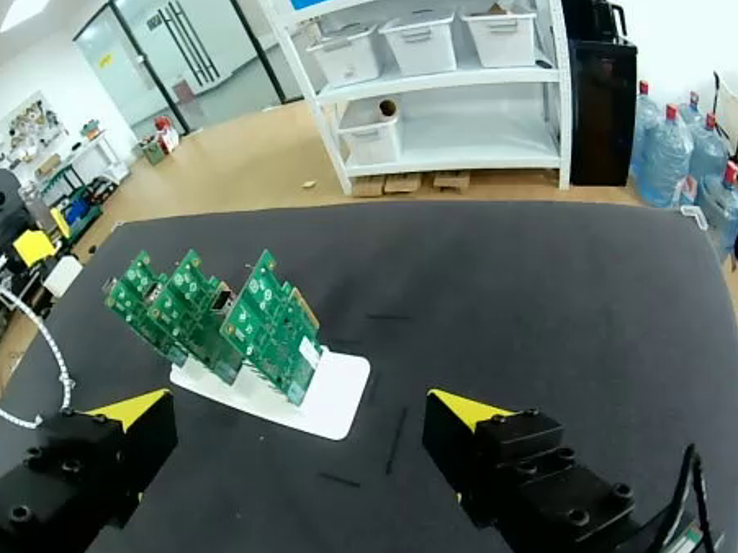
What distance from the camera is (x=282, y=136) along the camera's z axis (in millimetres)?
2686

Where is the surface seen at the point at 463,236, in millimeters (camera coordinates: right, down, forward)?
(109, -45, 383)

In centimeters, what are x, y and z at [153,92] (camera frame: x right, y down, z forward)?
(-264.6, -239.5, 330.8)

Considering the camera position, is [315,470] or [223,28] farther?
[223,28]

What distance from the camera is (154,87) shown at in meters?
3.239

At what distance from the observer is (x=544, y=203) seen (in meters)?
0.382

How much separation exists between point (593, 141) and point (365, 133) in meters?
1.075

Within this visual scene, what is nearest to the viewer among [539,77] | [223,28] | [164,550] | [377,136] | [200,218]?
[164,550]

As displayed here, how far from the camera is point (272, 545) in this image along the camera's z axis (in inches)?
8.20

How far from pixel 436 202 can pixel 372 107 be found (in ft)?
4.218

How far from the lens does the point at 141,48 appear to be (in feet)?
9.098

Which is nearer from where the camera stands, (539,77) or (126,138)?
(539,77)

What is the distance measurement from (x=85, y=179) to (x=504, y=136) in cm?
457.6

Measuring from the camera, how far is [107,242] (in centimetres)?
66.9

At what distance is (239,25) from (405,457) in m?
3.725

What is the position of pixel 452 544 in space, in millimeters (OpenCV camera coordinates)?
(69, 188, 186)

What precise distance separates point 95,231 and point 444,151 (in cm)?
343.6

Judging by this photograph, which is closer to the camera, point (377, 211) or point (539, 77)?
point (377, 211)

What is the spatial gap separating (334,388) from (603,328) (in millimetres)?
254

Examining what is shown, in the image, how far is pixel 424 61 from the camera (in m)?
1.176

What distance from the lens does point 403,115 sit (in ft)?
5.977

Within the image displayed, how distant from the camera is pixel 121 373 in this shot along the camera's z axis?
37.4cm

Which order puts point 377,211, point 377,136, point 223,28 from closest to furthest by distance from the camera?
point 377,211
point 377,136
point 223,28
